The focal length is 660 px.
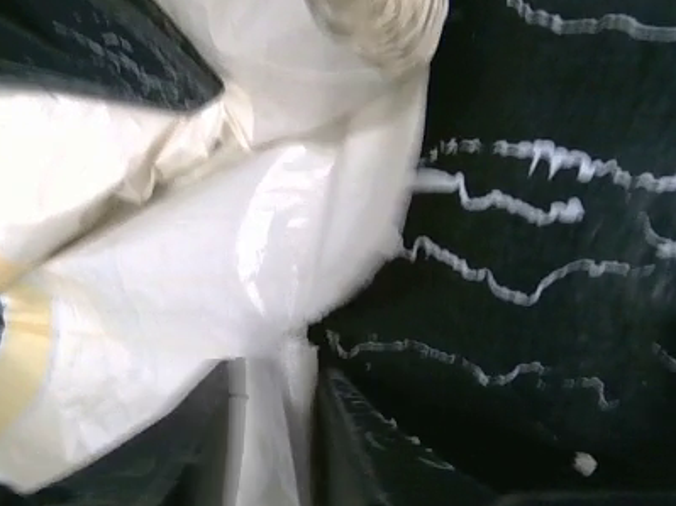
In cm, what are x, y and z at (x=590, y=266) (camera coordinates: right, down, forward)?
(4.7, 0.3, 12.8)

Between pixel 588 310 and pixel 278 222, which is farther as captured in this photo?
pixel 278 222

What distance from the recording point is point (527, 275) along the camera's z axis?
0.437 feet

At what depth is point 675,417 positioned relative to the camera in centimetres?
11.7

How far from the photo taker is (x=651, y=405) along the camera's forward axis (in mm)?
119

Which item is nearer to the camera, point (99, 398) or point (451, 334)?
point (451, 334)

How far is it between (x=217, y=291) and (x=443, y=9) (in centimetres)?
8.2

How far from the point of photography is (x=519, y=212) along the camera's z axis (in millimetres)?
136

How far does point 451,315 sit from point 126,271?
3.49 inches

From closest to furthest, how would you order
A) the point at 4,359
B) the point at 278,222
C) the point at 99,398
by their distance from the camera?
the point at 278,222 → the point at 99,398 → the point at 4,359

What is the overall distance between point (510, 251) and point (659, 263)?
0.087 ft

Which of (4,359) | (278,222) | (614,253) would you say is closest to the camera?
(614,253)

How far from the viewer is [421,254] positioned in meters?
0.145

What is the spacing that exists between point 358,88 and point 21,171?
0.299ft

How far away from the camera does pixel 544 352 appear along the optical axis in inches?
5.11

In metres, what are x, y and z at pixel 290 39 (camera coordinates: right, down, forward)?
(-0.009, -0.041, 0.130)

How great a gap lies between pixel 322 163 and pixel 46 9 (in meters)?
0.069

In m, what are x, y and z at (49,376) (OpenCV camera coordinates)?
(-0.090, 0.039, 0.198)

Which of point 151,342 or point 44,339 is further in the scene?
point 44,339

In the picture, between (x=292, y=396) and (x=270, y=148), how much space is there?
0.060 metres

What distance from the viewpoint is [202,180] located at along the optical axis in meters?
0.169

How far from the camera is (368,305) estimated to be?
0.150 m

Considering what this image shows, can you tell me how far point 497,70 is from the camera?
0.141 m
